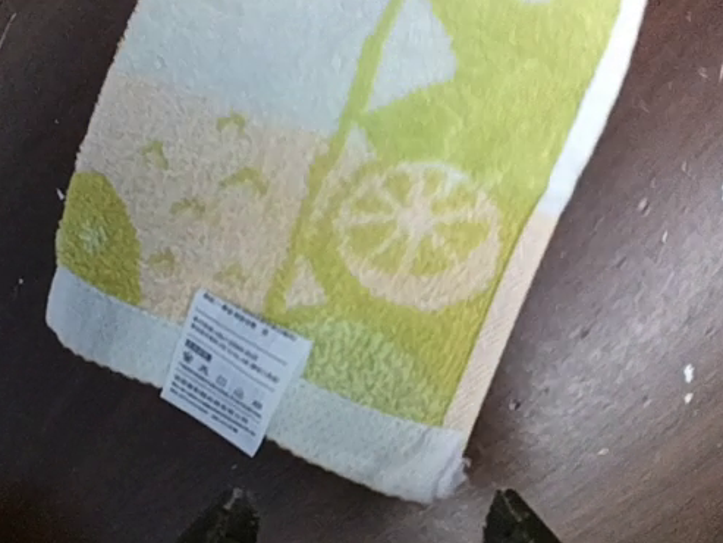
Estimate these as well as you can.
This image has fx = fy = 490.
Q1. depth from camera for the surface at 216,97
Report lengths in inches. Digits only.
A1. 4.4

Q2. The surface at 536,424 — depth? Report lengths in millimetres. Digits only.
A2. 120

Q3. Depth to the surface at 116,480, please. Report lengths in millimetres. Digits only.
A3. 141

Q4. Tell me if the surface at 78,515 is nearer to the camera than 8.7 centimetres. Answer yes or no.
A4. No

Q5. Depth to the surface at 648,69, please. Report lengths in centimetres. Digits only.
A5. 10.8

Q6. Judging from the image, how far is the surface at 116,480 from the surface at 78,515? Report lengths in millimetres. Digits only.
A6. 30

